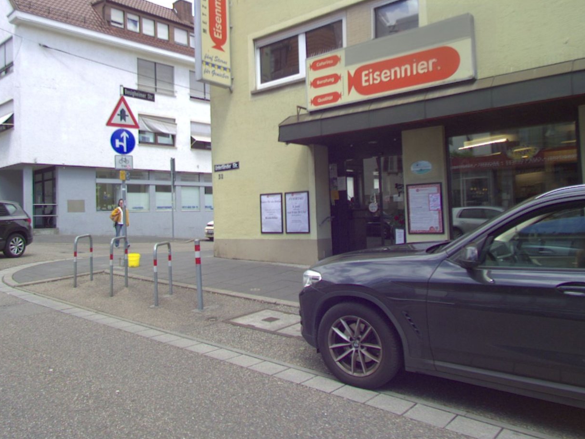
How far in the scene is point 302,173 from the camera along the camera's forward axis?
33.6 feet

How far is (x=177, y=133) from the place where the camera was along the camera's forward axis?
2436 centimetres

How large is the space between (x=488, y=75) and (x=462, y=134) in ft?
3.37

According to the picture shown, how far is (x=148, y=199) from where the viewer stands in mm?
23240

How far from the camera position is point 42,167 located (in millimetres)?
20482

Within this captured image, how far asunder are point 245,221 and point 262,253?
0.88 m

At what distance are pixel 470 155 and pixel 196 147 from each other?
74.6ft

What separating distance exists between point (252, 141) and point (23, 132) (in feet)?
41.5

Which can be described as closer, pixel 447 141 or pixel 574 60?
pixel 574 60

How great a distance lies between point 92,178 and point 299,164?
14.2 m

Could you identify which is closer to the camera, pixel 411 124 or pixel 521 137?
pixel 411 124

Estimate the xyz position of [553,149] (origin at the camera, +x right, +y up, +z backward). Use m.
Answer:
(6.50, 1.73, -12.74)

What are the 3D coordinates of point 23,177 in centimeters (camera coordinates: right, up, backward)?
(-1281, 192, -2149)

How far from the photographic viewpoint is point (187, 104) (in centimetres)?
2482

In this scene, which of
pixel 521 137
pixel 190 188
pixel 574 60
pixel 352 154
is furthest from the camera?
pixel 190 188

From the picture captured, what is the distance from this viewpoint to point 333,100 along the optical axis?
28.7 feet

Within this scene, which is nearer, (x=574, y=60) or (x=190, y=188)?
(x=574, y=60)

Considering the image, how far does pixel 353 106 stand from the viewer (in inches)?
337

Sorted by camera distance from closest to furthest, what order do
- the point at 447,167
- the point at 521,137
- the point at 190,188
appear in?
the point at 447,167
the point at 521,137
the point at 190,188

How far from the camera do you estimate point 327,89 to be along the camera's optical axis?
881cm

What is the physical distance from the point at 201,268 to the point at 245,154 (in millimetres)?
2794

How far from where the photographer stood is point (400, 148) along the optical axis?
10.0 m

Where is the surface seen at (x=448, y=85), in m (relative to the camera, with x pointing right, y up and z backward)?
(2.39, 2.03, -7.59)
